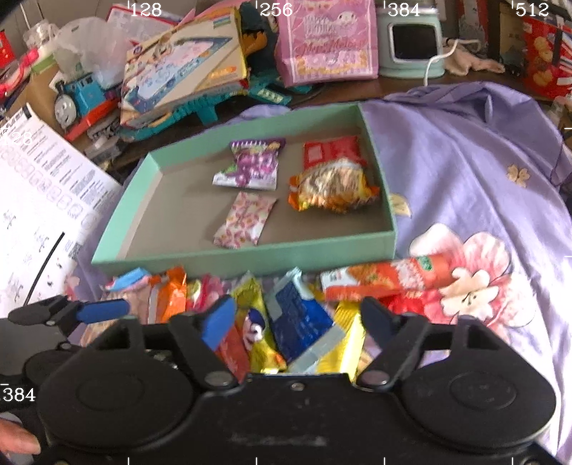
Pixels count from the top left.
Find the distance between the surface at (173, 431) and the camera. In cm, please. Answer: 3.7 cm
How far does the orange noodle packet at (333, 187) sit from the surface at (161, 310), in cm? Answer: 22.3 cm
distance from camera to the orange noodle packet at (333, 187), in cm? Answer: 27.9 cm
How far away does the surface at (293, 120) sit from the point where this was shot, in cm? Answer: 37.5 cm
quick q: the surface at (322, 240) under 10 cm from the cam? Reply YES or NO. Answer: NO
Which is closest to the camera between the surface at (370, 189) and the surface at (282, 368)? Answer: The surface at (282, 368)
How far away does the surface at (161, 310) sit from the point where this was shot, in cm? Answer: 24.1 cm
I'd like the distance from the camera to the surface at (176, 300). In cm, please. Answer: 24.7 cm
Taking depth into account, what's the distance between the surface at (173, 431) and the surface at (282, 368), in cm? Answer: 16.4 cm
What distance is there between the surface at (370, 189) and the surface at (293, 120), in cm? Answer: 18.8 cm
